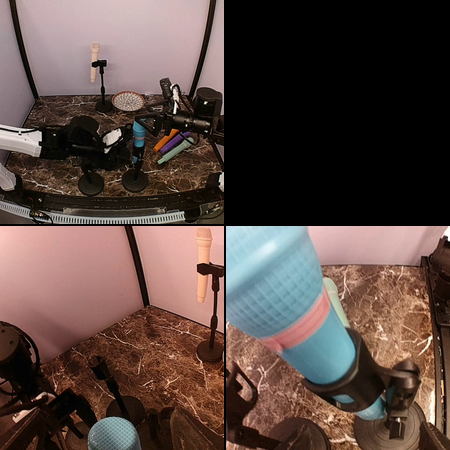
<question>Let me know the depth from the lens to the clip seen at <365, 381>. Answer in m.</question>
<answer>0.104 meters</answer>
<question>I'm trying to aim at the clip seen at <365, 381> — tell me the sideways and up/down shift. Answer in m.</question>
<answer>Right: 0.000 meters / up: 0.021 meters</answer>
